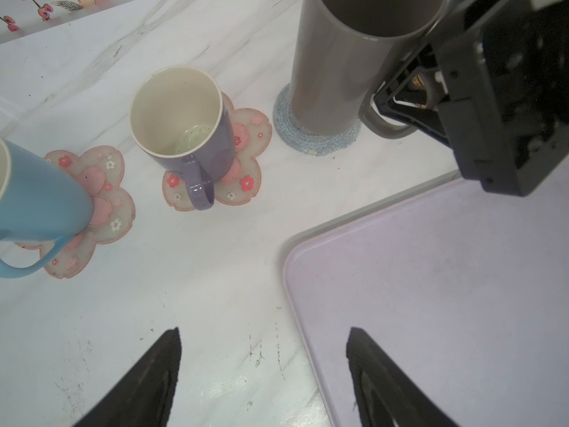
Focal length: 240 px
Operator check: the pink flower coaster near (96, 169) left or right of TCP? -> left
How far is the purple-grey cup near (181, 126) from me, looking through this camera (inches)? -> 11.2
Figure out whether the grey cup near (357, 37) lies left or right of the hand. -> right
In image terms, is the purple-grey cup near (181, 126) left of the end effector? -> Yes.
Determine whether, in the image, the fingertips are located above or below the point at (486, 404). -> Above.
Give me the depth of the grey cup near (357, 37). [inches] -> 5.0
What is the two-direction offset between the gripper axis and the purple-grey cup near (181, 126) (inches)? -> left: 3.9, up: 1.6
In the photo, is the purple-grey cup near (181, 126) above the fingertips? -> Yes.
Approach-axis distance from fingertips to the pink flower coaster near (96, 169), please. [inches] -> 9.0
